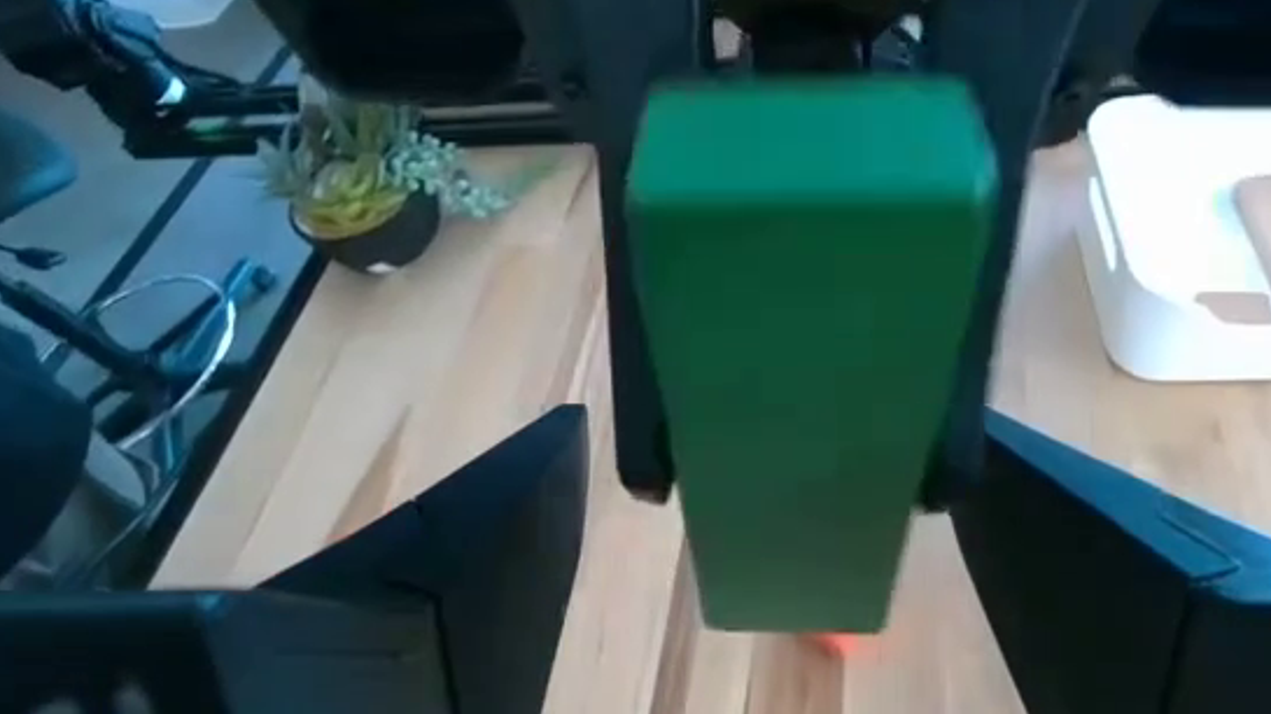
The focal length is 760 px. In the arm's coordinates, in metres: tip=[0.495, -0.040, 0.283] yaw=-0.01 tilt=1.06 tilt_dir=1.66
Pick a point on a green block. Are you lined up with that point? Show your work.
Green block: at (812, 183)
Where the gripper would land if lowered vertically: (770, 432)
Error right in the picture ≈ 0.008 m
Error up in the picture ≈ -0.013 m (measured parallel to the ground, though from here the point appears above the landing spot)
Picture right, in the arm's axes = (cos(yaw), sin(yaw)) = (cos(-0.01), sin(-0.01)) = (1.000, -0.010)
Picture up, in the arm's axes = (-sin(yaw), cos(yaw)) = (0.010, 1.000)
Move = error right · picture right + error up · picture up = 0.008 · (1.000, -0.010) + (-0.013) · (0.010, 1.000) = (0.008, -0.013) m
New position = tip + move = (0.495, -0.040) + (0.008, -0.013) = (0.503, -0.053) m
Distance to move = √(0.008² + (-0.013)²) = 0.015 m
Lined up (within 0.02 m)? 0.015 < 0.02, so yes
